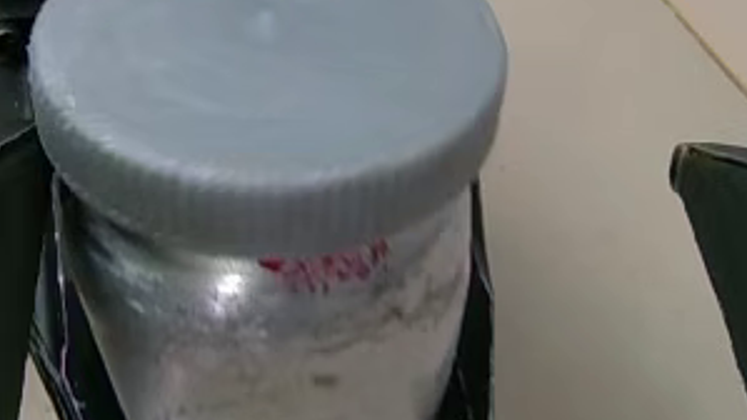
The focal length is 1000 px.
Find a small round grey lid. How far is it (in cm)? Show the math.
Position in the image: (261, 83)
Opposite edges: (31, 83), (503, 83)
Apparent span = 503 - 31 = 472 px
Physical span ≈ 4.2 cm
Depth = focal length × physical span / apparent span = 1000 × 4.2 / 472 = 8.9 cm
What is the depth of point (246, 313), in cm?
8.7
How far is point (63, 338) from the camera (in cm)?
11.0
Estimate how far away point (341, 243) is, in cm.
8.2
